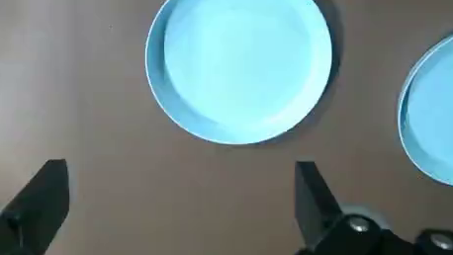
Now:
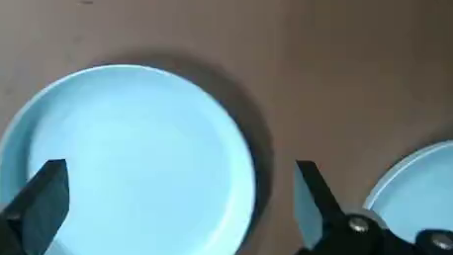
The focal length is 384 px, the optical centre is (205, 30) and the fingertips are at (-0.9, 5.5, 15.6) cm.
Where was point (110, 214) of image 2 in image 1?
[223, 78]
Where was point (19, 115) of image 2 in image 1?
[162, 7]
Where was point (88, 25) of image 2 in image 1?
out of view
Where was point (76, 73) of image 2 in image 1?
out of view
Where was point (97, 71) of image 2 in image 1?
out of view
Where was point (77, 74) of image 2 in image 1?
out of view
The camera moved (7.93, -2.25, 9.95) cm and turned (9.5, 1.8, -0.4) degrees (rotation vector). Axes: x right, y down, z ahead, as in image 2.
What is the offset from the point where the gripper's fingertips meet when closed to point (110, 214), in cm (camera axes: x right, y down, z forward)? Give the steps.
Same point in image 1: (223, 78)
Lens distortion: small
Corrected for the turn = (223, 78) rotated by (-9.5, -1.8, 0.4) degrees = (211, 145)
Parallax in x = 211 - 110 = 101 px
Pixels from centre = 211 - 205 = 6 px
Depth = (focal length * move right - pixels from centre * move ahead) / parallax = (384 * 7.93 - 6 * 9.95) / 101 = (3045.12 - 59.7) / 101 = 2985.42 / 101 = 29.6 cm
Right of the camera ≈ -7.4 cm
Down from the camera ≈ 14.4 cm
From the fingertips = (right, down, depth) - fingertips = (-7.4, 14.4, 29.6) - (-0.9, 5.5, 15.6) = (-6.5, 8.9, 14.0) cm
Would closing now pinch that exact spot? no
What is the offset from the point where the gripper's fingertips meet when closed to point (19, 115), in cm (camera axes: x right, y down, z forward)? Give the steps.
Same point in image 1: (162, 7)
Lens distortion: small
Corrected for the turn = (162, 7) rotated by (-9.5, -1.8, 0.4) degrees = (149, 71)
Parallax in x = 149 - 19 = 130 px
Pixels from centre = 149 - 205 = -56 px
Depth = (focal length * move right - pixels from centre * move ahead) / parallax = (384 * 7.93 - (-56) * 9.95) / 130 = (3045.12 - (-557.2)) / 130 = 3602.32 / 130 = 27.7 cm
Right of the camera = (x - centre x) * depth / focal length = (19 - 205) * 27.7 / 384 = -13.4 cm
Down from the camera = (y - centre y) * depth / focal length = (115 - 30) * 27.7 / 384 = 6.1 cm
From the fingertips = (right, down, depth) - fingertips = (-13.4, 6.1, 27.7) - (-0.9, 5.5, 15.6) = (-12.5, 0.6, 12.1) cm
Would closing now pinch that exact spot? no
